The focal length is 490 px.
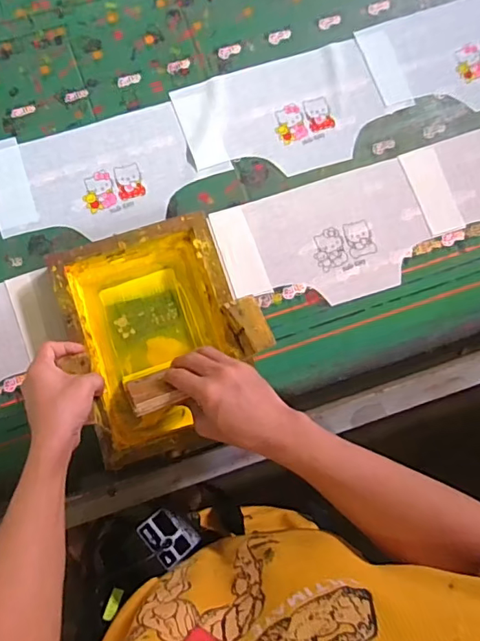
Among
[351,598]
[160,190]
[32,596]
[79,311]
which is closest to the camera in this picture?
[351,598]

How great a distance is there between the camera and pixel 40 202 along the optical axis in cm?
62.6

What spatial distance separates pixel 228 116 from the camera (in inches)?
27.76

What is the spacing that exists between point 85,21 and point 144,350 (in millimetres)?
479

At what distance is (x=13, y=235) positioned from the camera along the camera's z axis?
608 millimetres

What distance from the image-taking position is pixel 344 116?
733mm

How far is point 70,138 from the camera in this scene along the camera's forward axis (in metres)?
0.65

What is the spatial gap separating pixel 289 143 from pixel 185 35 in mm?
217

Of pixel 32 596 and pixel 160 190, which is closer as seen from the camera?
pixel 32 596

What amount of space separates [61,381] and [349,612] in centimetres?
32.2

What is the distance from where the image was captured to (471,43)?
79.6 cm

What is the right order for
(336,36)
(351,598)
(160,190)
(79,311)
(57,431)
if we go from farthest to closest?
(336,36)
(160,190)
(79,311)
(57,431)
(351,598)

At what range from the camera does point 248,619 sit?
36.8 centimetres

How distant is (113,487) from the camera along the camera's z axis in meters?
0.58

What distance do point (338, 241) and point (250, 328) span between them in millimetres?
195

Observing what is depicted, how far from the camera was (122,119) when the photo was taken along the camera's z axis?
26.53 inches

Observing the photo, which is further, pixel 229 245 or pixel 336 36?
pixel 336 36

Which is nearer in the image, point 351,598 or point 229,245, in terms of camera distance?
point 351,598

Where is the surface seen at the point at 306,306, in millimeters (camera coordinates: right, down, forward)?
(77, -16, 668)

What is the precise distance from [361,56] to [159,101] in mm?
294

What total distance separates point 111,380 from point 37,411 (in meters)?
0.14

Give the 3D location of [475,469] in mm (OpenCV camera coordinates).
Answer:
(728, 483, 1721)

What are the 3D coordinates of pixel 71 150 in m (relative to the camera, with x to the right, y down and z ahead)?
(-0.234, -0.231, 0.652)
